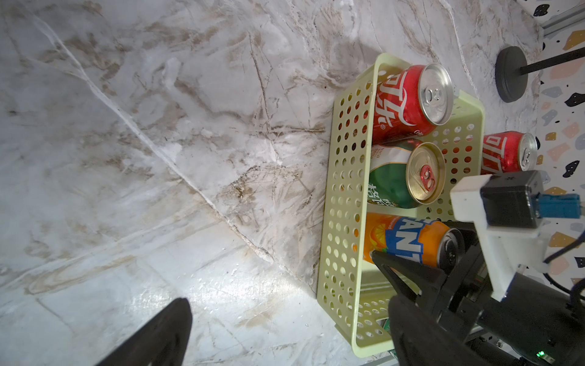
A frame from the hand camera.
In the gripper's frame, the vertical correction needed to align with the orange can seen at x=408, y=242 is 0.06 m down.
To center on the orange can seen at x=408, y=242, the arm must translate right.
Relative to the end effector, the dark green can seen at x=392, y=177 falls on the right.
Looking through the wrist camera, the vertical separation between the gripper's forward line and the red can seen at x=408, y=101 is 0.07 m up.
